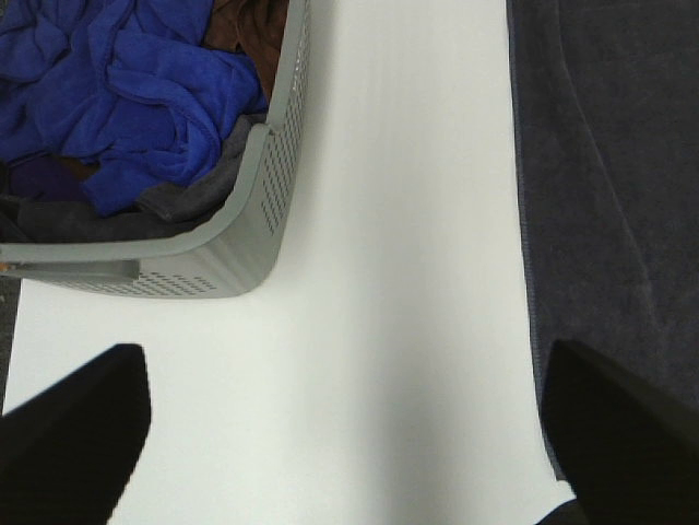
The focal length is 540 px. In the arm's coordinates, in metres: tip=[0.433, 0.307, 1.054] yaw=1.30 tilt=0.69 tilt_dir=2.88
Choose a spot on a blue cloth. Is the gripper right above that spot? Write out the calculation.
Blue cloth: pixel (110, 82)
Going straight down, the gripper lands at: (342, 408)
Gap right in the image ≈ -0.188 m
Gap up in the image ≈ 0.249 m
Image right, in the arm's axes = (cos(yaw), sin(yaw)) = (cos(1.30), sin(1.30)) = (0.267, 0.964)
Image up, in the arm's axes = (-sin(yaw), cos(yaw)) = (-0.964, 0.267)
Move = gap right × image right + gap up × image up = -0.188 × (0.267, 0.964) + 0.249 × (-0.964, 0.267) = (-0.290, -0.115) m
Goal = tip + move = (0.433, 0.307) + (-0.290, -0.115) = (0.143, 0.192) m
Length of the move = √((-0.290)² + (-0.115)²) = 0.312 m
Lined up (within 0.02 m)? 0.312 ≥ 0.02, so no
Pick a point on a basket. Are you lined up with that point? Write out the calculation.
Basket: pixel (224, 257)
Going straight down, the gripper lands at: (342, 408)
Gap right in the image ≈ -0.067 m
Gap up in the image ≈ 0.077 m
Image right, in the arm's axes = (cos(yaw), sin(yaw)) = (cos(1.30), sin(1.30)) = (0.267, 0.964)
Image up, in the arm's axes = (-sin(yaw), cos(yaw)) = (-0.964, 0.267)
Move = gap right × image right + gap up × image up = -0.067 × (0.267, 0.964) + 0.077 × (-0.964, 0.267) = (-0.092, -0.044) m
Goal = tip + move = (0.433, 0.307) + (-0.092, -0.044) = (0.341, 0.263) m
Length of the move = √((-0.092)² + (-0.044)²) = 0.102 m
Lined up (within 0.02 m)? 0.102 ≥ 0.02, so no
